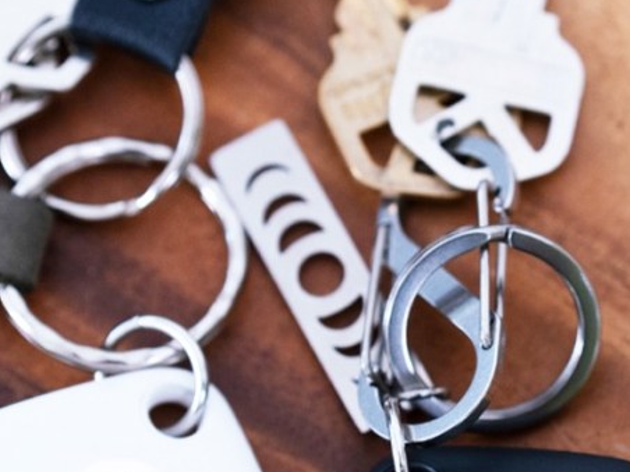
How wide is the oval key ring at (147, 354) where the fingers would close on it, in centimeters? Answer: ~3 cm
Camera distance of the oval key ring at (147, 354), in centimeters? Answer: ~27 cm
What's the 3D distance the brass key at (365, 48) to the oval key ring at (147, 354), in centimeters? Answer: ~5 cm
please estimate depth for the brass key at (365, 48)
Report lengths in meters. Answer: ~0.29 m
